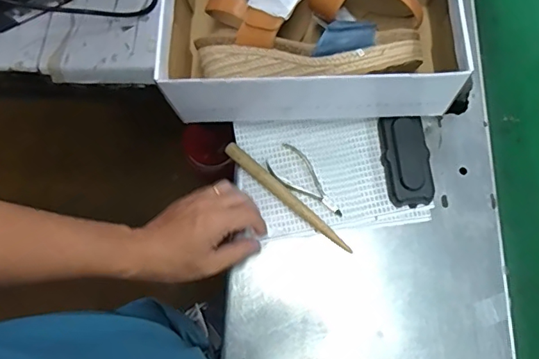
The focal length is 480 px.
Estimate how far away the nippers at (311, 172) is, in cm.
53.8
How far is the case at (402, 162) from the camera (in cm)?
54.5
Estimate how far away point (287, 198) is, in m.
0.53
